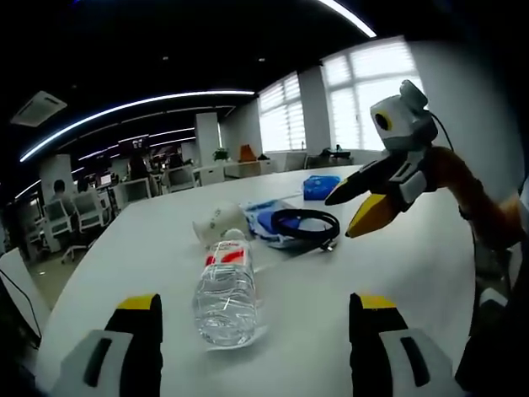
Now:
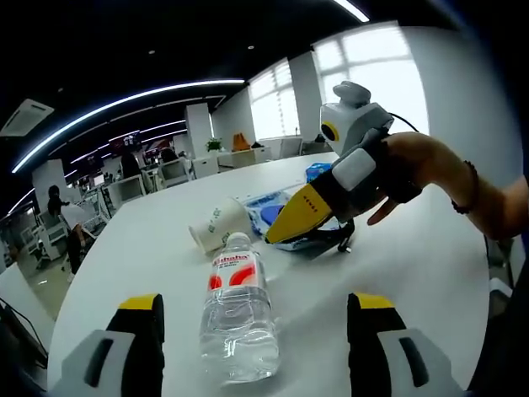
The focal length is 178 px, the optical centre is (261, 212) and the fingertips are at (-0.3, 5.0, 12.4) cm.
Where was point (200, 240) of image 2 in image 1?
[201, 235]
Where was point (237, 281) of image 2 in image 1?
[228, 260]
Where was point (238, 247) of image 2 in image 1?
[233, 238]
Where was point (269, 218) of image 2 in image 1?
[264, 221]
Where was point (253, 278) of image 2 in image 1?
[241, 259]
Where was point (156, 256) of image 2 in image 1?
[159, 249]
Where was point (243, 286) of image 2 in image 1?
[232, 264]
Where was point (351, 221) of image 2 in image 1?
[337, 225]
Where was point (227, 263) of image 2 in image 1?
[221, 248]
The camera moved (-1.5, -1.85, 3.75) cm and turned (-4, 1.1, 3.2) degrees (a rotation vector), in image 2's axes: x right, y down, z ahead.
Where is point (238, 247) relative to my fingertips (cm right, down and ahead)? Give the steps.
Match in image 1: (233, 238)
Lens distortion: small
With the camera's turn undone = (233, 238) rotated by (4, -1.1, -3.2) degrees = (231, 227)
Shift in y = 227 − 247 = -20 px
Pixels from centre = 227 − 212 = 15 px
Depth = (focal length × move down − pixels from centre × move ahead) ÷ shift = (178 × (-1.85) − 15 × 3.75) ÷ (-20) = (-329.3 − 56.25) ÷ (-20) = -385.55 ÷ (-20) = 19.3 cm
Right of the camera = (x − centre x) × depth ÷ focal length = (238 − 261) × 19.3 ÷ 178 = -2.5 cm
Down from the camera = (y − centre y) × depth ÷ focal length = (247 − 212) × 19.3 ÷ 178 = 3.8 cm
Offset = (right, down, depth) − fingertips = (-2.5, 3.8, 19.3) − (-0.3, 5.0, 12.4) = (-2.2, -1.2, 6.9) cm
Between the fingers? no
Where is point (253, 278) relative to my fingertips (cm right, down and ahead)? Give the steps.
Match in image 1: (241, 259)
Lens distortion: small
With the camera's turn undone = (241, 259) rotated by (4, -1.1, -3.2) degrees = (240, 247)
Shift in y = 247 − 278 = -31 px
Pixels from centre = 247 − 212 = 35 px
Depth = (focal length × move down − pixels from centre × move ahead) ÷ shift = (178 × (-1.85) − 35 × 3.75) ÷ (-31) = (-329.3 − 131.25) ÷ (-31) = -460.55 ÷ (-31) = 14.9 cm
Right of the camera ≈ -0.7 cm
Down from the camera ≈ 5.7 cm
Offset = (right, down, depth) − fingertips = (-0.7, 5.7, 14.9) − (-0.3, 5.0, 12.4) = (-0.4, 0.7, 2.5) cm
Between the fingers? no
